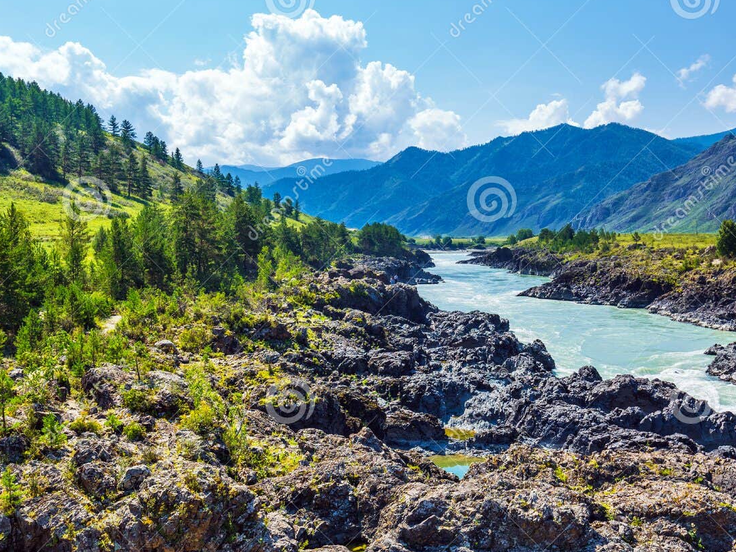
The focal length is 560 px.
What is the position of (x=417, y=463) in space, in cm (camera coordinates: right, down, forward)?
(209, 792, 2325)

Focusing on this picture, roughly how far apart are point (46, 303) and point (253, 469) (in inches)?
988

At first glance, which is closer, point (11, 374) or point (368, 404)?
point (11, 374)

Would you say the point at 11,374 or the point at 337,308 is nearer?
the point at 11,374

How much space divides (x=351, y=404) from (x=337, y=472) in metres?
13.0

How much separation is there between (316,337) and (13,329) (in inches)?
775

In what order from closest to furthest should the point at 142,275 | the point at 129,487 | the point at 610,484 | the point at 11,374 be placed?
the point at 129,487 < the point at 610,484 < the point at 11,374 < the point at 142,275

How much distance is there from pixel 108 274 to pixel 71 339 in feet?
71.9

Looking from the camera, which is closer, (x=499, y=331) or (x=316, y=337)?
(x=316, y=337)

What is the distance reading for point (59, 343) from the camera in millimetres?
28256

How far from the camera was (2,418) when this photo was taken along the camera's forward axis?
1748 centimetres

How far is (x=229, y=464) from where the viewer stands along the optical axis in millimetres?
18057

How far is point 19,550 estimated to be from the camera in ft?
43.5

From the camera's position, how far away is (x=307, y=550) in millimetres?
14330

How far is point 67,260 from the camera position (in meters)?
50.7

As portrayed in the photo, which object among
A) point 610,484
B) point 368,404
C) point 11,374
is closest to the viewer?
point 610,484

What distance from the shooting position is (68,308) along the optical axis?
35.8 meters

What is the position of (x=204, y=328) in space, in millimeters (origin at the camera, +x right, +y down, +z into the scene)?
(-10634, 3477, 37075)

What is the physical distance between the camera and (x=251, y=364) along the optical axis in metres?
32.7

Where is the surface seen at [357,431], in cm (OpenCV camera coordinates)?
(-55, 812, 2889)

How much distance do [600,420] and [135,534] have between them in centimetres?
2519

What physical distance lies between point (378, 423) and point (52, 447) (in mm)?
18265

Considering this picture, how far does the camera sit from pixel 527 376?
39999 millimetres
